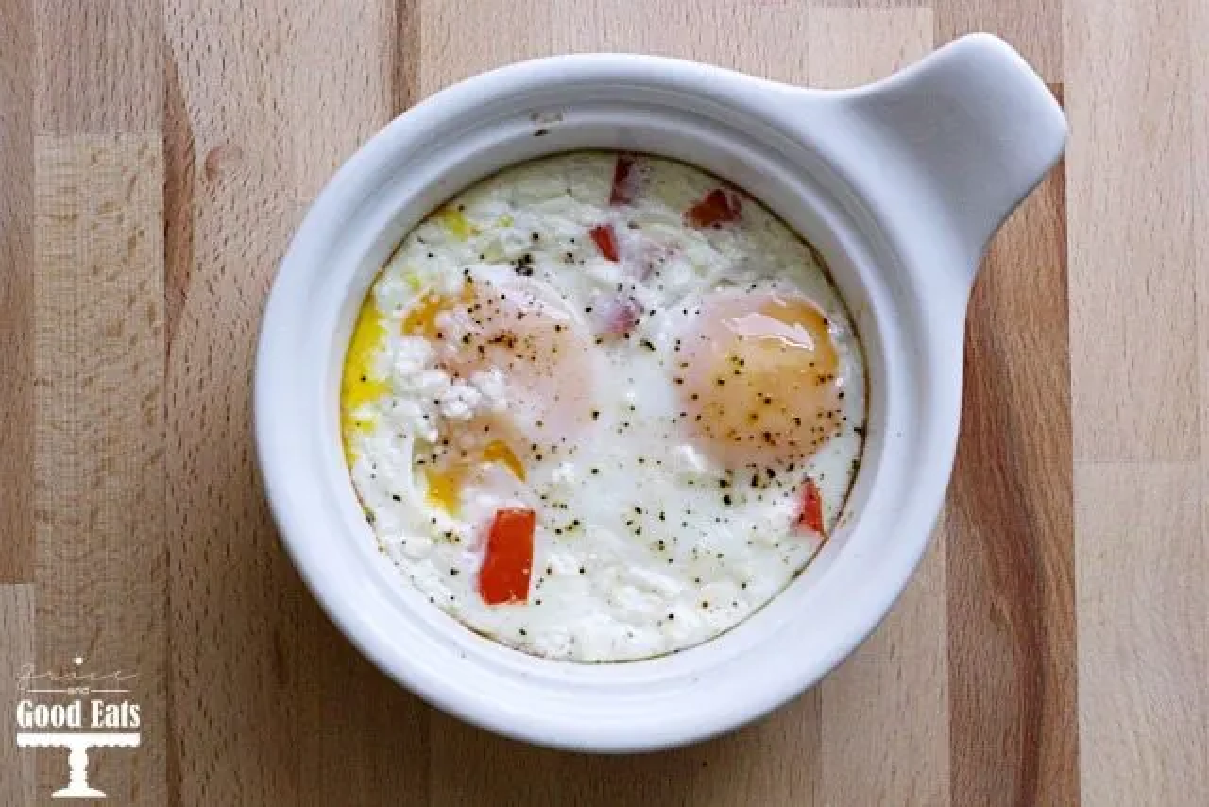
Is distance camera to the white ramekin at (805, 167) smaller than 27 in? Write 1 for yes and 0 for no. 1
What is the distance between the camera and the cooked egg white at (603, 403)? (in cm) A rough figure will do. The cooked egg white at (603, 403) sits about 49 cm away.
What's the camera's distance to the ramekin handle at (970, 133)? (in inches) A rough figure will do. About 18 in from the camera.
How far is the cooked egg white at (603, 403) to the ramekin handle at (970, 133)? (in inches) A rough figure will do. About 4 in.
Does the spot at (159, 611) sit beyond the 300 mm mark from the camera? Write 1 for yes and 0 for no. 1
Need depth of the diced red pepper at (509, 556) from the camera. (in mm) The diced red pepper at (509, 556) sits about 485 mm away.
